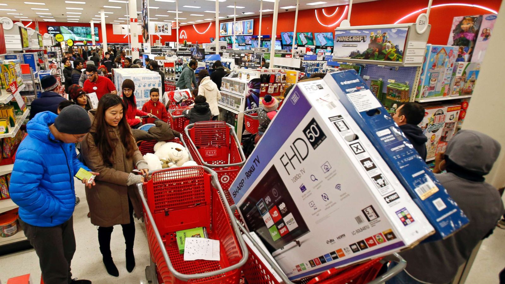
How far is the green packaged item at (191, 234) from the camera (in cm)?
229.3
